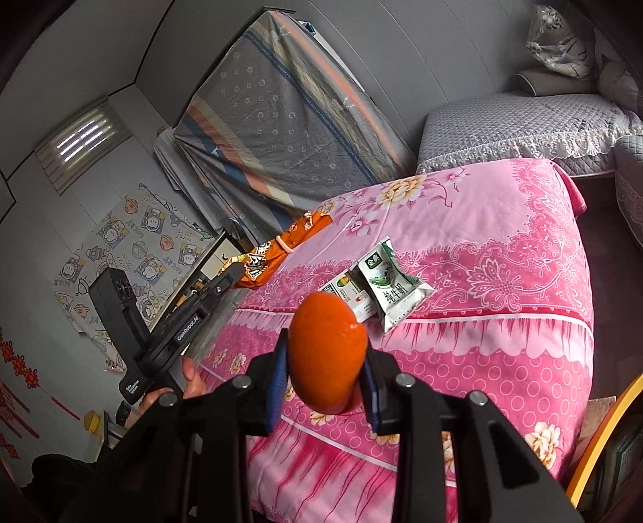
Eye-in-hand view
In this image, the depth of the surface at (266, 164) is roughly 170.2 centimeters.
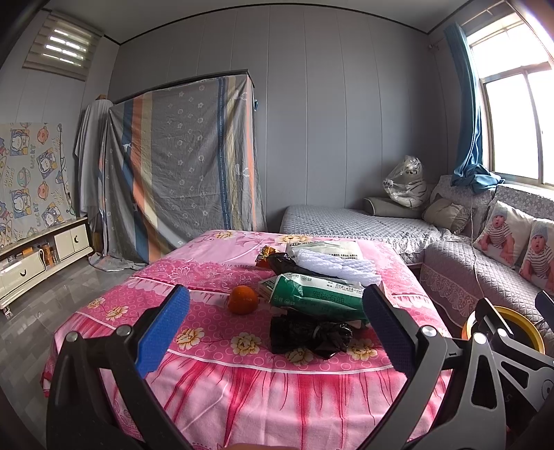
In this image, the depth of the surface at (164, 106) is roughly 142.3 centimeters.
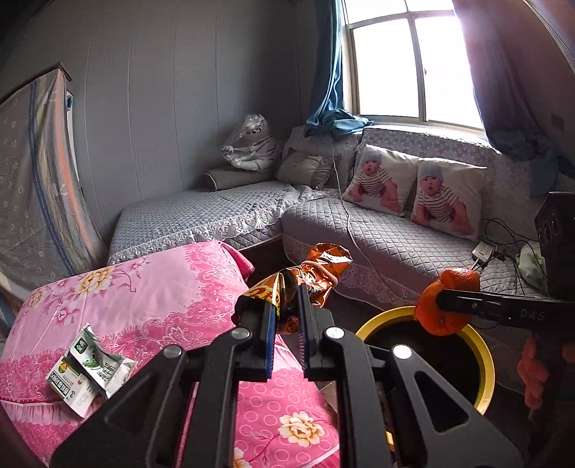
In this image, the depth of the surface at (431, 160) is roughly 94.9 centimeters.
